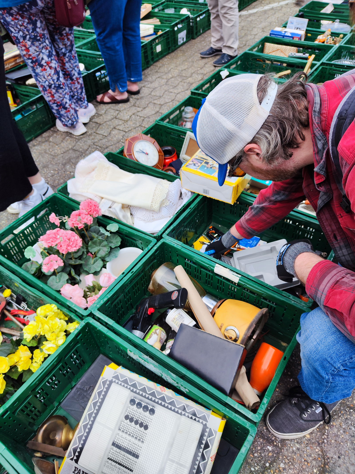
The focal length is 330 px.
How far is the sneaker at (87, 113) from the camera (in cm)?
250.6
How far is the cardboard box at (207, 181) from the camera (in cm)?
152.5
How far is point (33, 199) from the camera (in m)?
1.76
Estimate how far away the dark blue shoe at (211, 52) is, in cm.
326.3
